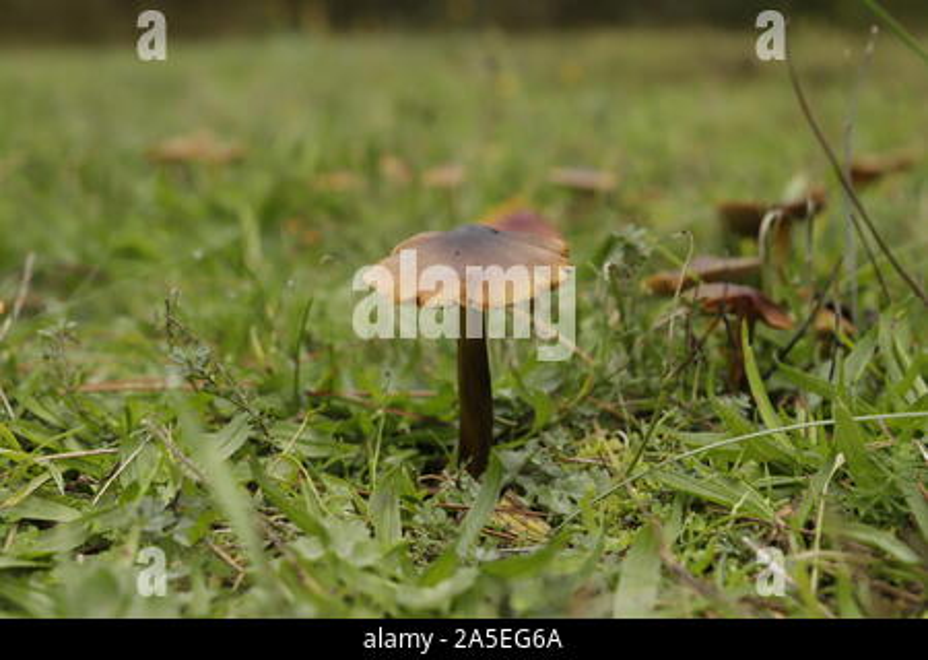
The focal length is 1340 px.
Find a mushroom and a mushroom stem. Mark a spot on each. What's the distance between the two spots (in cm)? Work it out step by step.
Mushroom: at (477, 300), depth ≈ 34.6 cm
Mushroom stem: at (475, 394), depth ≈ 39.1 cm
Offset in the image plane ≈ 2.7 cm
Depth offset = 39.1 - 34.6 = 4.5 cm
Straight-line distance = √(offset in the image plane² + depth offset²) = √(2.7² + 4.5²) = 5.2 cm
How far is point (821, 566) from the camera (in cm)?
34.2
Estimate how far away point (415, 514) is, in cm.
37.6
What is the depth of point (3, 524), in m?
0.366
